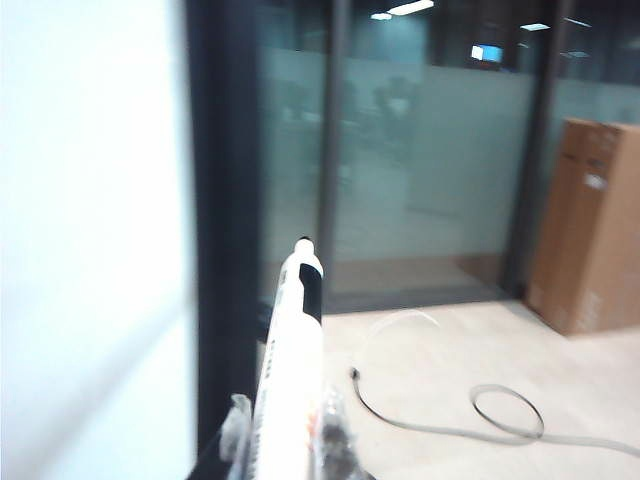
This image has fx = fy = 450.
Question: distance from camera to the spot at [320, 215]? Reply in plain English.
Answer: Depth: 6.6ft.

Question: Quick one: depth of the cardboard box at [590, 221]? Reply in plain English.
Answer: It's roughly 6.9ft from the lens.

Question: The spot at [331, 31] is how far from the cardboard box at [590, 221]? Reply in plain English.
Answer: 4.7ft

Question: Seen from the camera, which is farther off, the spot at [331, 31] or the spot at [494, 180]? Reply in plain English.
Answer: My answer is the spot at [494, 180].

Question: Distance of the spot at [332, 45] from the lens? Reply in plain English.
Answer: The camera is 6.0ft from the spot at [332, 45].

